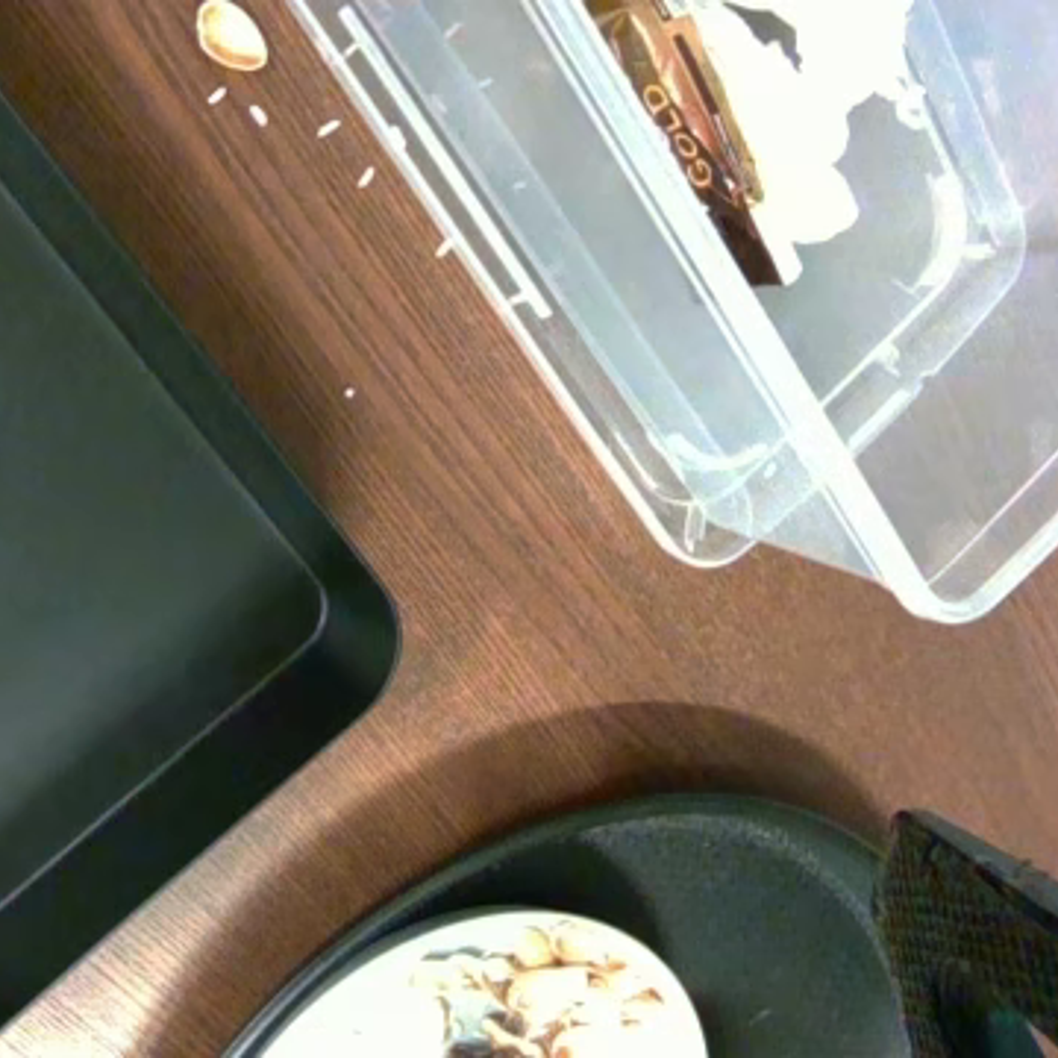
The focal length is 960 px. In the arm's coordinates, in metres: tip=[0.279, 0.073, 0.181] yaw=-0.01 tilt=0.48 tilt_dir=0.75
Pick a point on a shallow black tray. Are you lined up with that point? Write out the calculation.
Shallow black tray: at (13, 618)
Spot straight below the gripper: (184, 565)
Error right in the image ≈ -0.046 m
Error up in the image ≈ -0.012 m
Image right, in the arm's axes = (cos(yaw), sin(yaw)) = (cos(-0.01), sin(-0.01)) = (1.000, -0.010)
Image up, in the arm's axes = (-sin(yaw), cos(yaw)) = (0.010, 1.000)
Move = error right × image right + error up × image up = -0.046 × (1.000, -0.010) + (-0.012) × (0.010, 1.000) = (-0.046, -0.012) m
Target = tip + move = (0.279, 0.073) + (-0.046, -0.012) = (0.233, 0.061) m
Length of the move = √((-0.046)² + (-0.012)²) = 0.048 m
Lined up (within 0.02 m)? 0.048 ≥ 0.02, so no
